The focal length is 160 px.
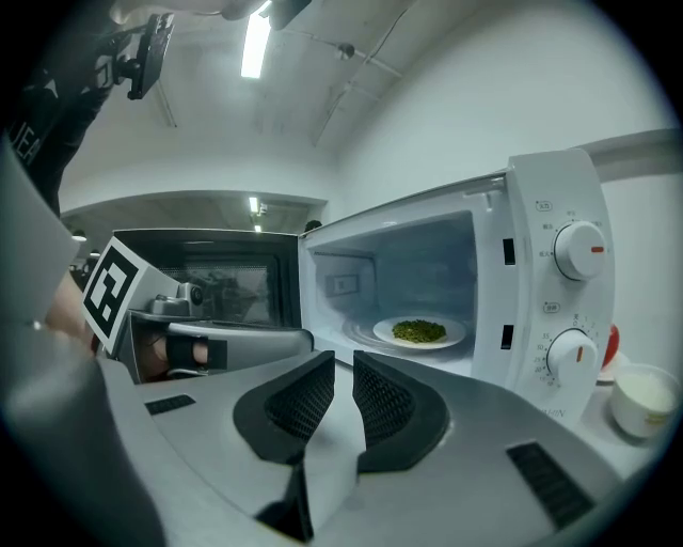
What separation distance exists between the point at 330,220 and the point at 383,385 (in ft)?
8.35

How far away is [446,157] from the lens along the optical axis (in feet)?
3.02

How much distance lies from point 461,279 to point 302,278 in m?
0.36

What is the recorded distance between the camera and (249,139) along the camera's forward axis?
1.82m

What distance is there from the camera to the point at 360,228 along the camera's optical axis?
225 millimetres

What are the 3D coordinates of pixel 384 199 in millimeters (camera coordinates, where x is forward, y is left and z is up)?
(1588, -447, 779)

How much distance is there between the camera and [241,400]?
0.05 m

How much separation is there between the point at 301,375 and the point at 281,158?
111.63 inches

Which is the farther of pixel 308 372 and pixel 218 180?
pixel 218 180

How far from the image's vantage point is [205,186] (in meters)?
1.61

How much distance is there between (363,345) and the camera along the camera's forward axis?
250 mm

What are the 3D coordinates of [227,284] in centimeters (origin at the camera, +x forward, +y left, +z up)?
(24.8, 20.1, -2.0)

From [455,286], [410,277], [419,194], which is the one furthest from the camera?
[410,277]

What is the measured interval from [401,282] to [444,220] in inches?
12.44

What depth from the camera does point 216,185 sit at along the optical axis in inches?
66.05

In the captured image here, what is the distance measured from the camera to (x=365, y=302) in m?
0.48

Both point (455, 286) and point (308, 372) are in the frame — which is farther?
point (455, 286)

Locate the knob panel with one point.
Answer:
[576, 299]
